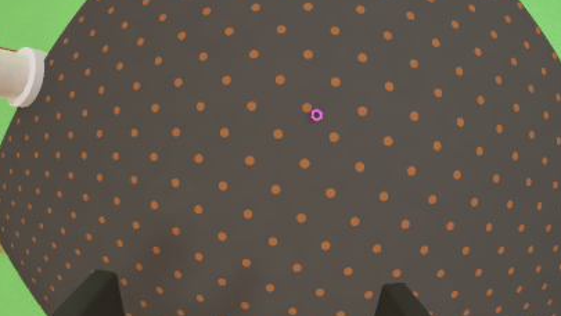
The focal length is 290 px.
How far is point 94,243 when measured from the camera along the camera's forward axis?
303mm

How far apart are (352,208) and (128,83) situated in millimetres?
273

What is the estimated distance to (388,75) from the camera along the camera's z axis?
0.262 m

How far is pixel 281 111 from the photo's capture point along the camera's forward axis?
0.897ft

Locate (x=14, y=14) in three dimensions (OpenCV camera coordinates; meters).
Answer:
(-1.656, -0.996, 1.151)

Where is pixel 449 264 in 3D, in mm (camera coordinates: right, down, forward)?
(183, 107, 261)

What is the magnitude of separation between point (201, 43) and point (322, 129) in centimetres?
15.0

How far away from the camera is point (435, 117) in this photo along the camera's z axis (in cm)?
25.8

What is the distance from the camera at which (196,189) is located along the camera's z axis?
0.935 feet

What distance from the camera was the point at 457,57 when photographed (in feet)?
0.828

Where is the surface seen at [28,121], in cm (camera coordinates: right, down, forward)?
(-36.2, -6.4, 30.9)

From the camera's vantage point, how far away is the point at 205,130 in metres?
0.281

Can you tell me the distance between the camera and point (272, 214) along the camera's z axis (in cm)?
27.8

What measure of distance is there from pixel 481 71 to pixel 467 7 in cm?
7.3

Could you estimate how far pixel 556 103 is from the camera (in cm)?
23.9
